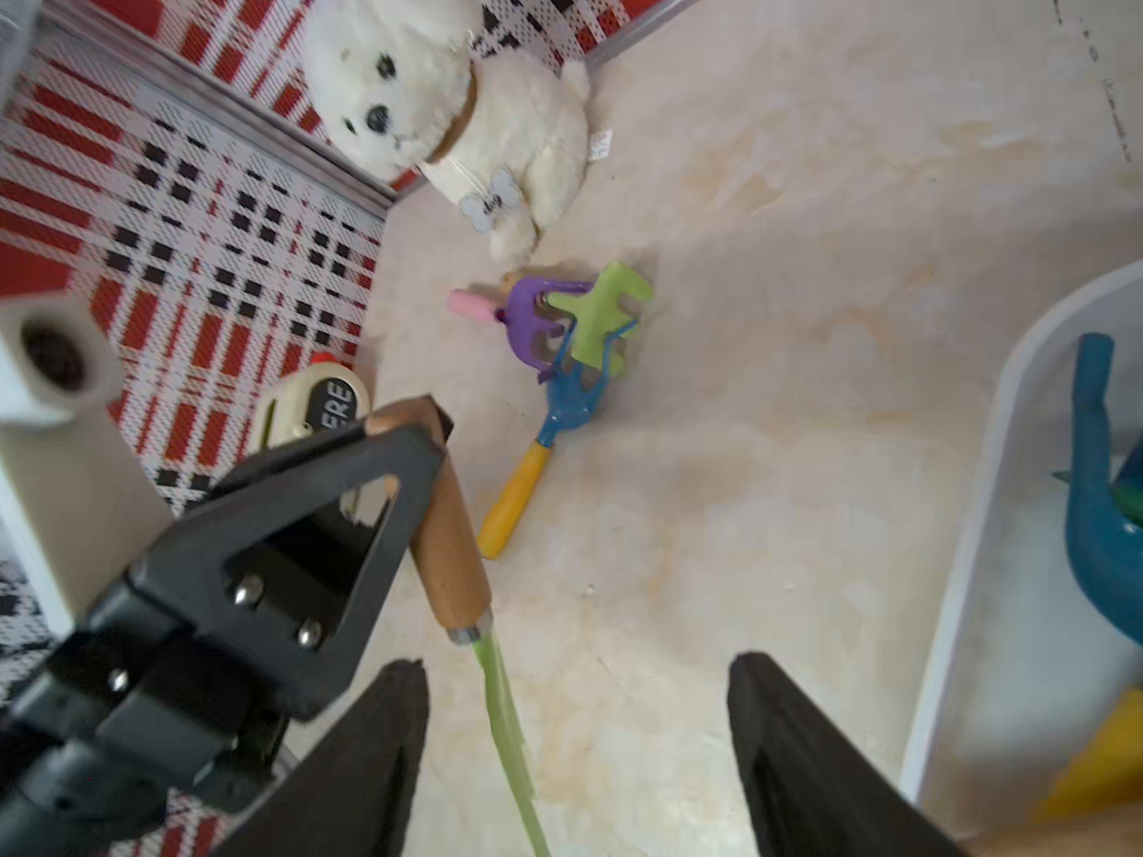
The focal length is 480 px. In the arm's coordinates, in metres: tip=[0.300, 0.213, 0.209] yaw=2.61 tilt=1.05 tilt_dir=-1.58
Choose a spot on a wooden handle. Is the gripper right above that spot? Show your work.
Wooden handle: pixel (446, 555)
Where the gripper would land: (842, 662)
Offset right in the image ≈ -0.071 m
Offset up in the image ≈ 0.034 m
Image right, in the arm's axes = (cos(yaw), sin(yaw)) = (cos(2.61), sin(2.61)) = (-0.862, 0.507)
Image up, in the arm's axes = (-sin(yaw), cos(yaw)) = (-0.507, -0.862)
Move = offset right × image right + offset up × image up = -0.071 × (-0.862, 0.507) + 0.034 × (-0.507, -0.862) = (0.044, -0.065) m
Goal = tip + move = (0.300, 0.213) + (0.044, -0.065) = (0.344, 0.148) m
Length of the move = √(0.044² + (-0.065)²) = 0.078 m
Lined up (within 0.02 m)? 0.078 ≥ 0.02, so no
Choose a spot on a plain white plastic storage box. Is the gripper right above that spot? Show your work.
Plain white plastic storage box: pixel (1031, 668)
Where the gripper would land: (842, 662)
Offset right in the image ≈ 0.069 m
Offset up in the image ≈ 0.001 m
Image right, in the arm's axes = (cos(yaw), sin(yaw)) = (cos(2.61), sin(2.61)) = (-0.862, 0.507)
Image up, in the arm's axes = (-sin(yaw), cos(yaw)) = (-0.507, -0.862)
Move = offset right × image right + offset up × image up = 0.069 × (-0.862, 0.507) + 0.001 × (-0.507, -0.862) = (-0.060, 0.034) m
Goal = tip + move = (0.300, 0.213) + (-0.060, 0.034) = (0.240, 0.247) m
Length of the move = √((-0.060)² + 0.034²) = 0.069 m
Lined up (within 0.02 m)? 0.069 ≥ 0.02, so no
